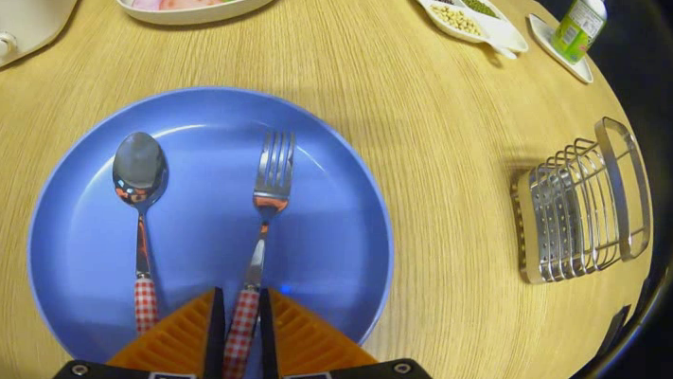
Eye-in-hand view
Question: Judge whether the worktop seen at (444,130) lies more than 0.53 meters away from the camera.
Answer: no

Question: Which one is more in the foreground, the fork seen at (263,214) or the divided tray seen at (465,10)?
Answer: the fork

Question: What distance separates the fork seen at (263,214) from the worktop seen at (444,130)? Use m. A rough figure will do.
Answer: 0.16 meters

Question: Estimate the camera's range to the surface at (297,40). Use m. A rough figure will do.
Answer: 0.25 meters

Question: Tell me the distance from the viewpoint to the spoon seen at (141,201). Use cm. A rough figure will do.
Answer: 15 centimeters

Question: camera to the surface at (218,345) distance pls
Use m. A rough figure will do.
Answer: 0.10 meters

